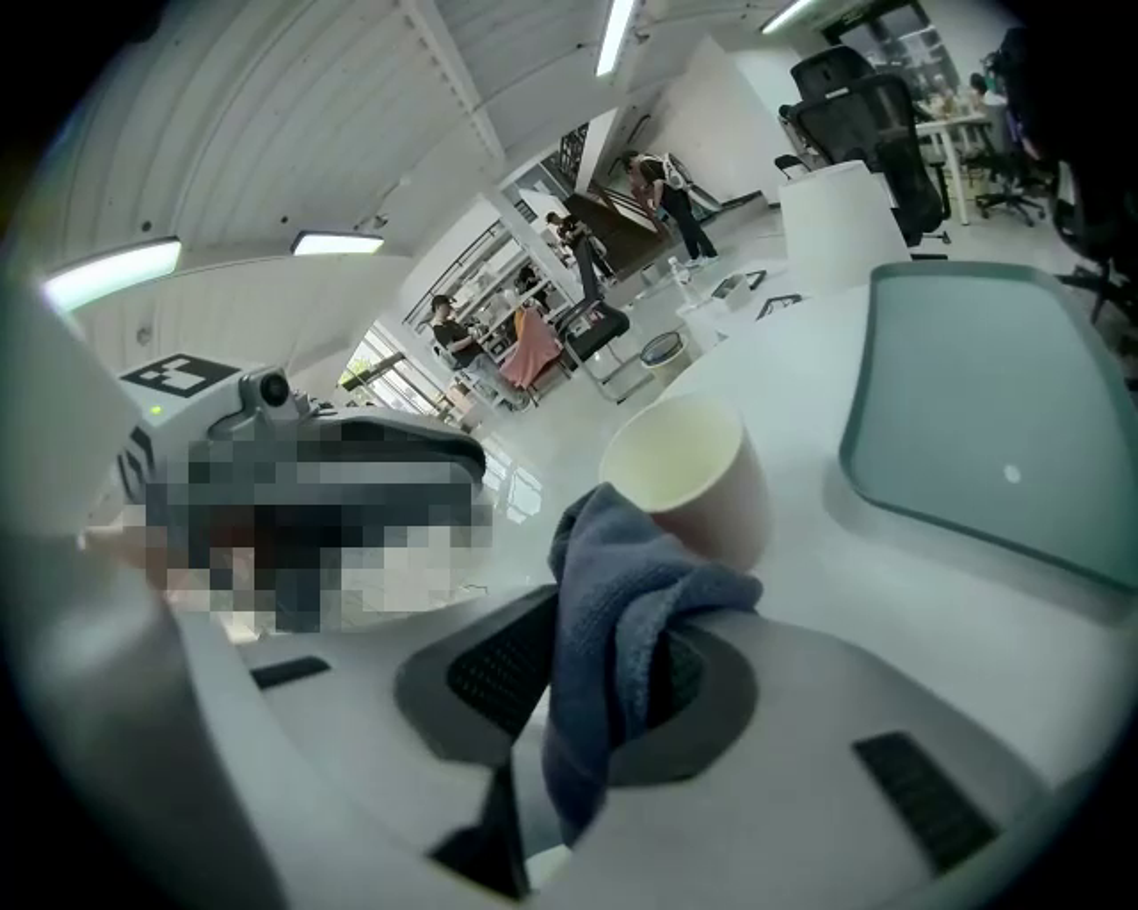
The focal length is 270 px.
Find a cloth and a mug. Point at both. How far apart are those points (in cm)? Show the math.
Cloth: at (539, 349), depth ≈ 272.9 cm
Mug: at (721, 507), depth ≈ 11.2 cm
Offset across the image ≈ 121.5 cm
Depth offset = 272.9 - 11.2 = 261.7 cm
Distance = √(offset across the image² + depth offset²) = √(121.5² + 261.7²) = 288.5 cm
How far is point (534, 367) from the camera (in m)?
2.797
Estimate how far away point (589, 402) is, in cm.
216.6
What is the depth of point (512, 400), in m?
3.118
